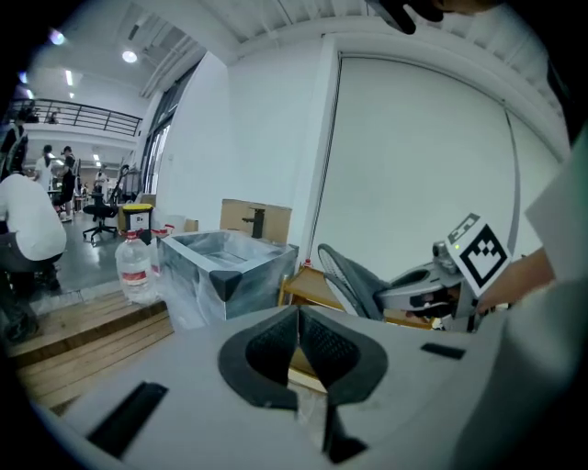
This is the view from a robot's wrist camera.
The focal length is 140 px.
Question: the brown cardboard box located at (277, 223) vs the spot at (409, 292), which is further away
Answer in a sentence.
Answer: Given the brown cardboard box located at (277, 223) and the spot at (409, 292), the farther one from the lens is the brown cardboard box located at (277, 223).

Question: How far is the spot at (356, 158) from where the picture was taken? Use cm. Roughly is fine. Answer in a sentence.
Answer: The spot at (356, 158) is at a depth of 81cm.

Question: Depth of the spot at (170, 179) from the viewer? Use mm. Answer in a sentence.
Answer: From the lens, the spot at (170, 179) is about 1480mm away.

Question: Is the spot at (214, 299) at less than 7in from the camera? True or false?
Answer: false

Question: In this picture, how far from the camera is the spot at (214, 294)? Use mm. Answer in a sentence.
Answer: The camera is separated from the spot at (214, 294) by 326mm.

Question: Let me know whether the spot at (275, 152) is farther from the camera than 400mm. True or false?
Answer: true

